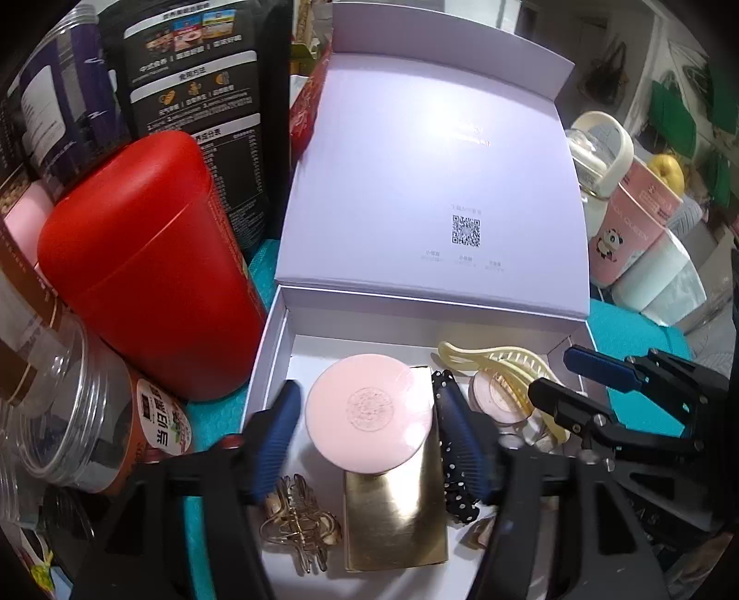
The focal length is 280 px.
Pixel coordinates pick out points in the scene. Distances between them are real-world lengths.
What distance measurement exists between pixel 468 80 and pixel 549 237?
6.25 inches

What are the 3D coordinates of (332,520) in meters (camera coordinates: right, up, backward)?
(-0.018, -0.103, -0.113)

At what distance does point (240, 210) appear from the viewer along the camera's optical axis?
0.193m

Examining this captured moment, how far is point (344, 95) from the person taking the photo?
0.169 meters

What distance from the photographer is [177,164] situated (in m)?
0.082

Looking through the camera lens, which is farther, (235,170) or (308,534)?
(235,170)

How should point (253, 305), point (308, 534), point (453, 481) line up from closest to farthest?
point (308, 534)
point (453, 481)
point (253, 305)

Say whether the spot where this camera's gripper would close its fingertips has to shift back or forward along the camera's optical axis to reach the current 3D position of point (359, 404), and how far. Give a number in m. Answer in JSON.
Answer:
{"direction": "back", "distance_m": 0.024}

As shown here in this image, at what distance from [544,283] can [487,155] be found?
100mm

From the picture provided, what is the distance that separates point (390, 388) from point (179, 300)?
100mm

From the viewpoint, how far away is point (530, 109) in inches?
6.98

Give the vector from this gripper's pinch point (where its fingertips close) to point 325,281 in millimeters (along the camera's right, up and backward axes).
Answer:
(-24, 53, -31)

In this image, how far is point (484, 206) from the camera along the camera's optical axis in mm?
167

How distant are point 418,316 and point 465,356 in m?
0.044

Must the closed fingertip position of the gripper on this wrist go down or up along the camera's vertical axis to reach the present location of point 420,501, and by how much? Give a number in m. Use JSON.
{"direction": "down", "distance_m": 0.048}

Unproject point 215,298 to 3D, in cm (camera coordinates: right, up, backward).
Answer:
(-7.5, 0.7, -12.7)

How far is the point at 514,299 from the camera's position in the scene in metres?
0.165

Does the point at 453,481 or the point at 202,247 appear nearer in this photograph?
the point at 202,247

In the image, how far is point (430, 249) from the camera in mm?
164

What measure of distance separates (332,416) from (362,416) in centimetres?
1.2

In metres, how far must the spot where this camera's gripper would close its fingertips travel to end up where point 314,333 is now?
0.081

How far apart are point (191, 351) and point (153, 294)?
44 mm

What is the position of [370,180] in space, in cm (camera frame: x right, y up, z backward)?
(0.2, 8.3, -16.5)

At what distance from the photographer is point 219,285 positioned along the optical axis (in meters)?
0.127

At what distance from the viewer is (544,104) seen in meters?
0.179

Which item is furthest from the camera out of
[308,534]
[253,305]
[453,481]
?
[253,305]

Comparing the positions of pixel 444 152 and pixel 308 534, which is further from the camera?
pixel 444 152
